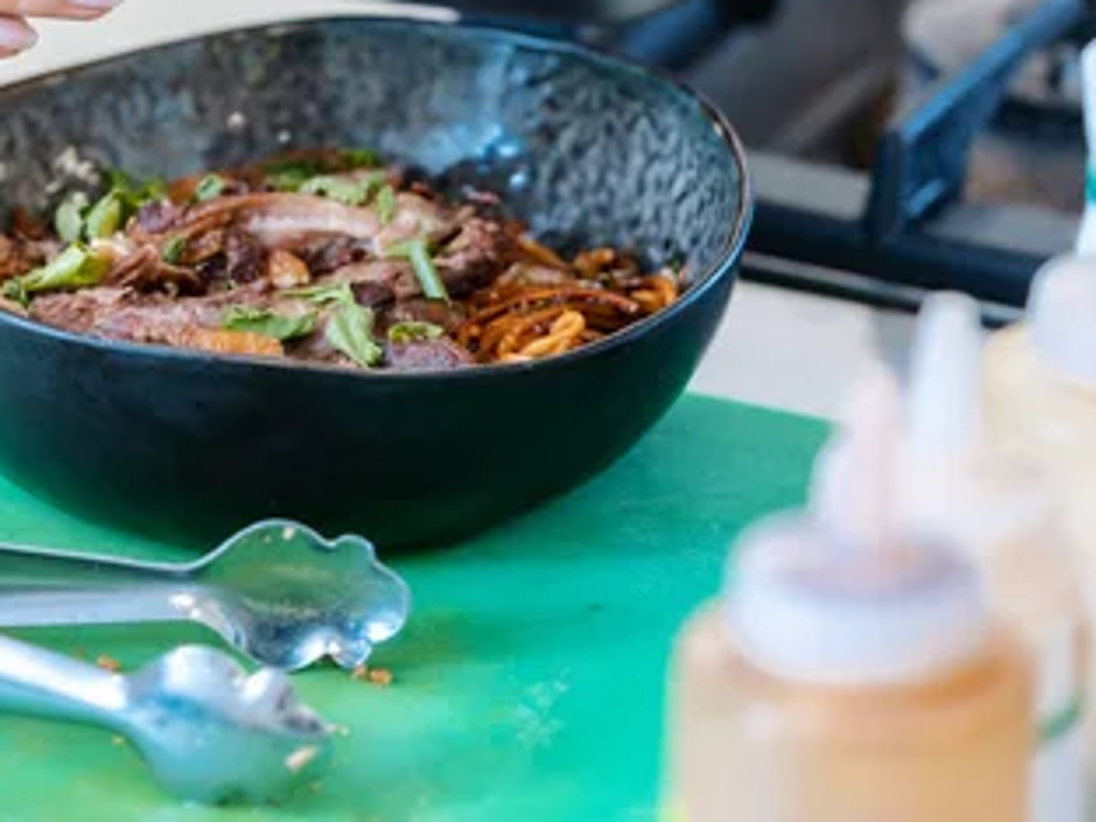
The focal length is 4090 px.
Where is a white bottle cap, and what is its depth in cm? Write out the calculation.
Position in the image: (852, 571)
Opposite edges: (849, 683), (866, 365)
Size in pixels = √((866 - 849)² + (683 - 365)²) = 318 px
Actual size ≈ 5.3 cm
Distance from the camera = focal length · actual size / size in pixels = 4090 · 5.3 / 318 = 68.2 cm
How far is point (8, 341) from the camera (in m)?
0.90
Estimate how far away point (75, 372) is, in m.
0.89
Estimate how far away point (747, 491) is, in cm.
95.8
